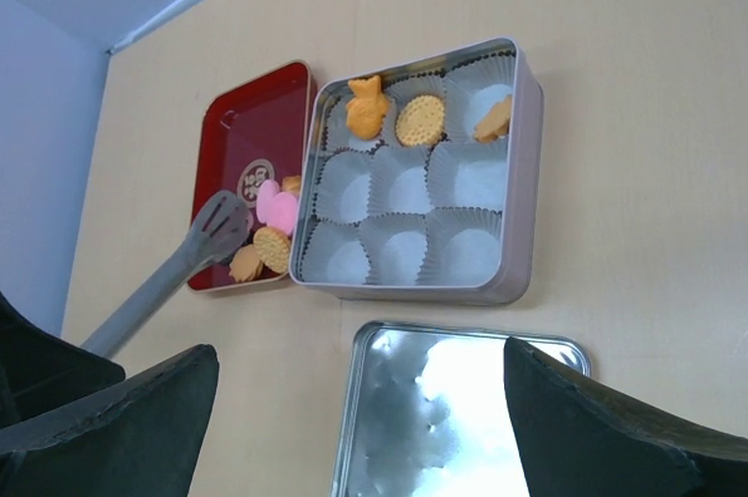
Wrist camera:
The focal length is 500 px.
Question: Sweeping your eyes across this photo in one direction, from which side, right or left, should you start so that the pink cookie @ (268, 190) is seen before the white fluted paper cup @ (464, 236)?
Answer: Left

Question: When pixel columns are numbered from the right, which object has the smaller column index, the white fluted paper cup @ (464, 236) or the orange cookie @ (270, 242)?
Answer: The white fluted paper cup

Question: Would telling the robot to swing its gripper leftward in the camera frame send it toward it or away from it, with respect to the pink cookie @ (268, 190)?
Answer: Toward it

